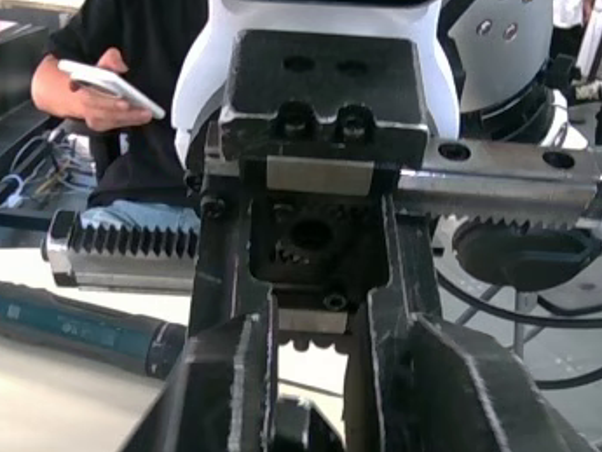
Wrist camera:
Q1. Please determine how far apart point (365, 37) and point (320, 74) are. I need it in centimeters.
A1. 1.6 centimeters

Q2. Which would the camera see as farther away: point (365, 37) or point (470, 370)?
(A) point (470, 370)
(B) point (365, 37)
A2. B

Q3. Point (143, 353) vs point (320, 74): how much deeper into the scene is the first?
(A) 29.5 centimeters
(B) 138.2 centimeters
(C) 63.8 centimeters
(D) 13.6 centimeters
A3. A

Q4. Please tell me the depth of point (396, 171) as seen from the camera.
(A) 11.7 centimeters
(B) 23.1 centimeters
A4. A

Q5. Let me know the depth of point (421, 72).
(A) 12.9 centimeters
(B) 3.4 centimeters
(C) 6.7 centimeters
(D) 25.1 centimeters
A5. A

